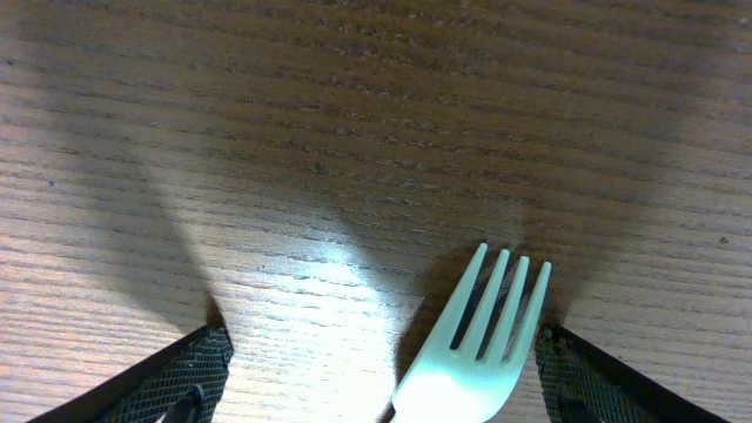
Estimate the straight-line distance from the gripper tips to the white plastic fork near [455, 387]. Reply in plain English. Answer: Distance is 22 millimetres.
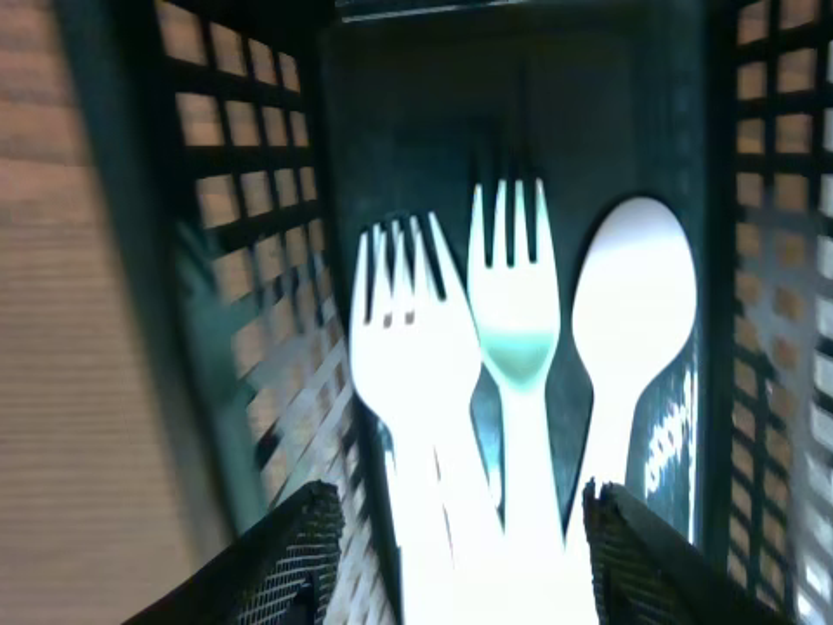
Estimate the straight-line distance from the gripper tips to the fork near [512, 292]. Reply in plain English. Answer: Distance is 79 millimetres.
